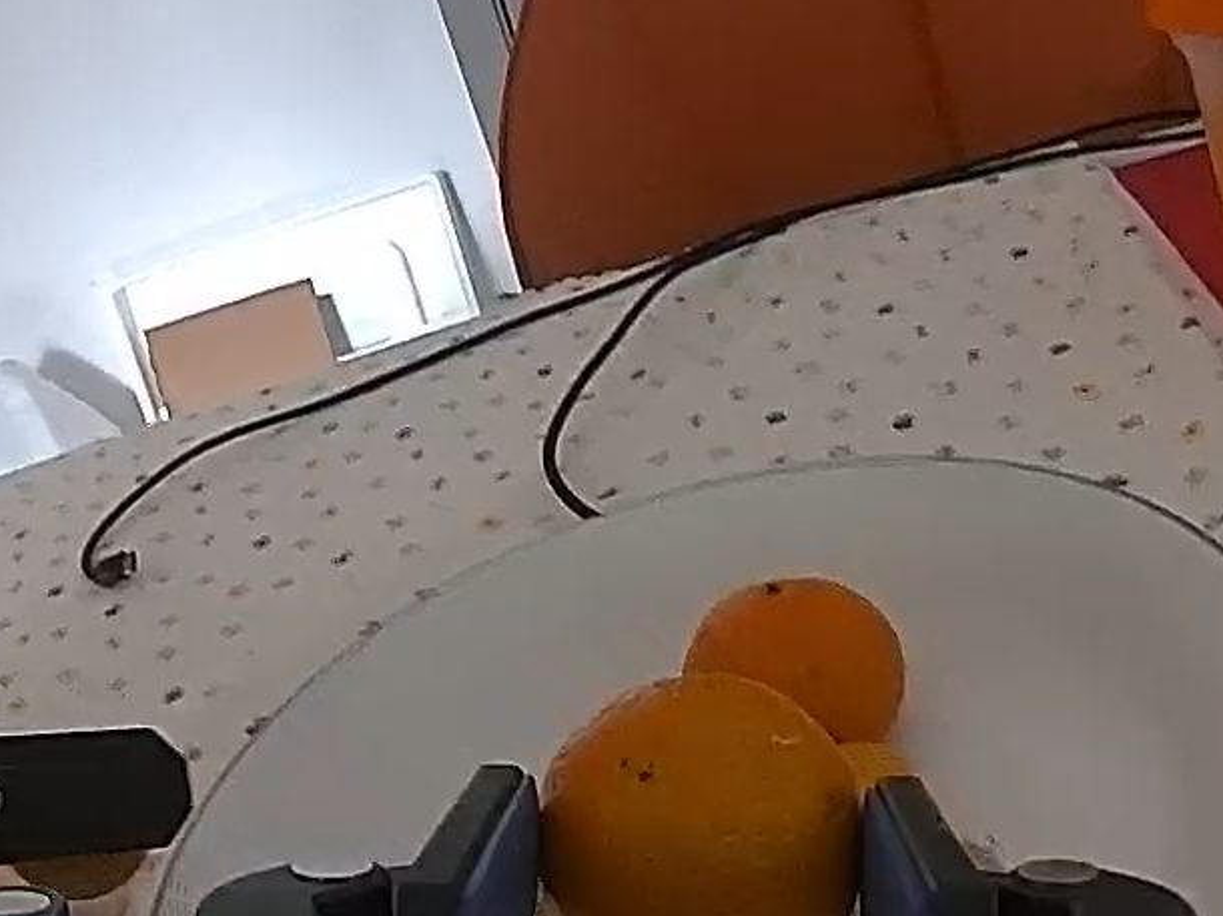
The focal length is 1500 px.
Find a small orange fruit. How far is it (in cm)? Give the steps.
Position in the image: (804, 638)
Opposite edges: (717, 605), (904, 692)
Size in pixels = √((904 − 717)² + (692 − 605)²) = 206 px
Real size ≈ 4.0 cm
Distance = focal length × real size / size in pixels = 1500 × 4.0 / 206 = 29.1 cm
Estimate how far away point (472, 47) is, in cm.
173.3
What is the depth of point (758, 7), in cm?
78.0
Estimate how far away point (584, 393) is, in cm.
50.8
